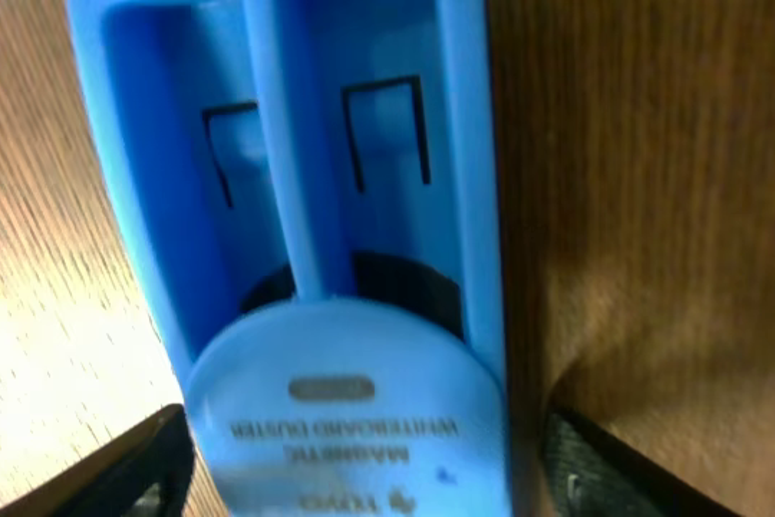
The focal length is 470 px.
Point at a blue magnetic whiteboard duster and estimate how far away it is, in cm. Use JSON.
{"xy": [290, 115], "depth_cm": 6.0}
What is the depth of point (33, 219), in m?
0.096
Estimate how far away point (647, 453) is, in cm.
9.9
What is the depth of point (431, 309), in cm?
8.0
